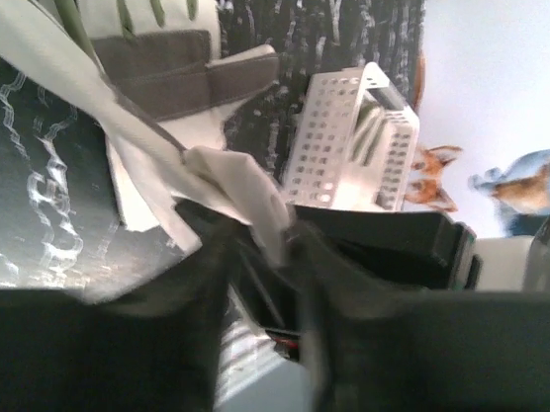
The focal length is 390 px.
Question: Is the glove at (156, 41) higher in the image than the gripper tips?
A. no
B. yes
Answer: B. yes

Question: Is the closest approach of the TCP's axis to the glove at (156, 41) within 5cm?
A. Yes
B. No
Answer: B. No

